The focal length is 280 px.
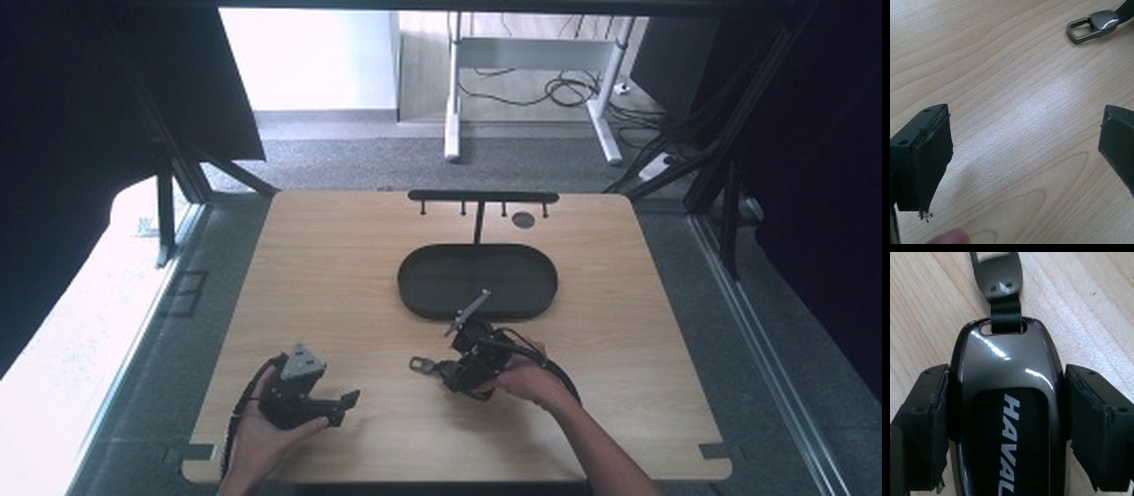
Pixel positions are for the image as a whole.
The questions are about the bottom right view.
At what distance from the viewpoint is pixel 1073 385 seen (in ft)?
0.290

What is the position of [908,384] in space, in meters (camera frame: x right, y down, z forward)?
(-0.049, 0.005, 0.130)

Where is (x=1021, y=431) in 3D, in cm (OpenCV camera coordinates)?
(0.3, 1.8, 8.8)

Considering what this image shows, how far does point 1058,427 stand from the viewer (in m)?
0.089

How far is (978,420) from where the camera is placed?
0.289 ft

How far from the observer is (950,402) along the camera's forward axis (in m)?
0.089

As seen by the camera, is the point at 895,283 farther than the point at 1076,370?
Yes

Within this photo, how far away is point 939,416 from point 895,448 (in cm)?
1.8

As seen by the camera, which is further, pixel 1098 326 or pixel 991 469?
pixel 1098 326

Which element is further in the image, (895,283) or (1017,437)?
(895,283)

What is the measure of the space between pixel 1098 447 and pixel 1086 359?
2.28 inches

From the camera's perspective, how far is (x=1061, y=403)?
9.0 cm

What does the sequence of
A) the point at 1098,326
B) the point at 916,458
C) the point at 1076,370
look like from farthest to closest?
the point at 1098,326 → the point at 1076,370 → the point at 916,458

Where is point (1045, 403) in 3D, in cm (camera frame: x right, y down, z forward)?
(1.0, 0.9, 8.8)

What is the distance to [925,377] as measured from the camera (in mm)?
87

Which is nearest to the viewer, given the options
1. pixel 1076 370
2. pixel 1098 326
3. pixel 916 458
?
pixel 916 458

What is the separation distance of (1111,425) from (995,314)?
51mm

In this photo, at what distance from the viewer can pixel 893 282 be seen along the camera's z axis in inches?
5.33

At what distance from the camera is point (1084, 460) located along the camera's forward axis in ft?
0.274

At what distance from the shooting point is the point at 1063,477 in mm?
90

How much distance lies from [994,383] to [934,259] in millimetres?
82

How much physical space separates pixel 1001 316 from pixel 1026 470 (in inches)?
1.99
